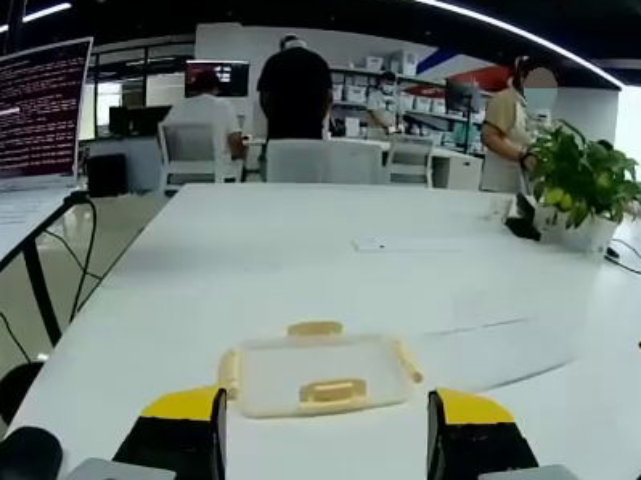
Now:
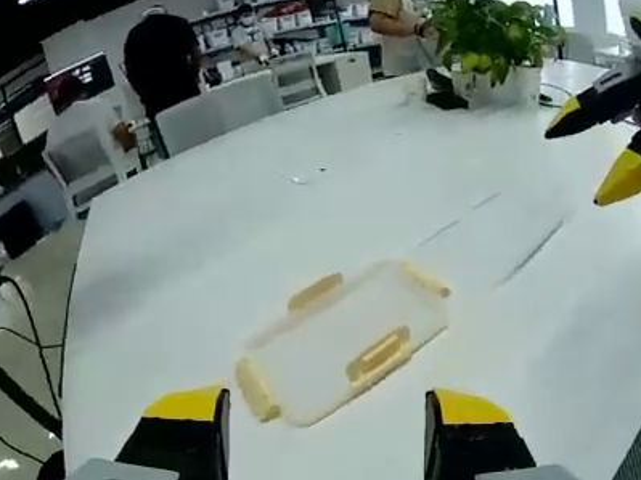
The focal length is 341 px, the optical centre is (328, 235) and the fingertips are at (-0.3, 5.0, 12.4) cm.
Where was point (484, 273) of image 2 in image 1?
[465, 378]
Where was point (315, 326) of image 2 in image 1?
[299, 354]
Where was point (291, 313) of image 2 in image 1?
[287, 337]
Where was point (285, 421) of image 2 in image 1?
[236, 405]
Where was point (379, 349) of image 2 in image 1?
[333, 387]
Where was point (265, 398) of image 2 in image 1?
[231, 381]
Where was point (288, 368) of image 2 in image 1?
[262, 373]
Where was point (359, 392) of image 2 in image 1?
[306, 414]
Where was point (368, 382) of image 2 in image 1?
[316, 410]
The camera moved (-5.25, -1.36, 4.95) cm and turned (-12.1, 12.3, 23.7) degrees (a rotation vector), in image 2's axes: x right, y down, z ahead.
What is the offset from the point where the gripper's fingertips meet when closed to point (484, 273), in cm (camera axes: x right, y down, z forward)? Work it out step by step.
Same point in image 1: (465, 378)
Lens distortion: too large to triangulate
Estimated depth ≈ 31.9 cm
Right of the camera ≈ 15.9 cm
Down from the camera ≈ 3.8 cm
From the fingertips = (right, down, depth) - fingertips = (15.9, 3.8, 31.9) - (-0.3, 5.0, 12.4) = (16.2, -1.2, 19.5) cm
Is that point where the fingertips would close? no
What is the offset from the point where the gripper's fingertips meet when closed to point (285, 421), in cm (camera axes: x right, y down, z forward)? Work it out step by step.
Same point in image 1: (236, 405)
Lens distortion: large, but it mostly cancels out here
With the camera's turn undone = (236, 405) rotated by (12.1, -12.3, -23.7) degrees = (228, 367)
Shift in x = 228 - 285 = -57 px
Pixels from centre = 228 - 328 = -100 px
Depth = (focal length · move right - pixels from centre · move ahead) / shift = (341 · (-5.25) - (-100) · 4.95) / (-57) = (-1790.25 - (-495)) / (-57) = -1295.25 / (-57) = 22.7 cm
Right of the camera ≈ -3.2 cm
Down from the camera ≈ 13.9 cm
From the fingertips = (right, down, depth) - fingertips = (-3.2, 13.9, 22.7) - (-0.3, 5.0, 12.4) = (-2.9, 8.9, 10.3) cm
Is that point where the fingertips would close? no
